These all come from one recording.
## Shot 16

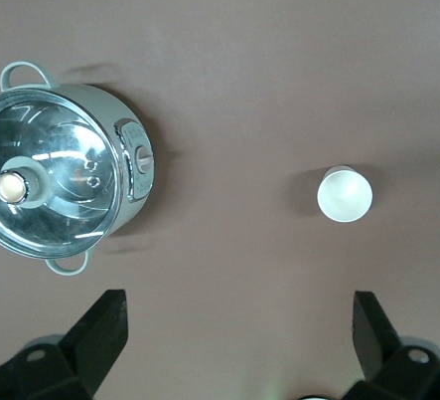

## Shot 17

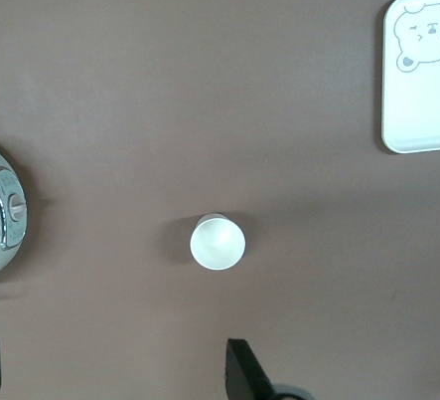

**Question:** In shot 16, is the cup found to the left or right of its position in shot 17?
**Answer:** Right.

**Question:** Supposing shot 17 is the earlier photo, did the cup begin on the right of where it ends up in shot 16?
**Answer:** No.

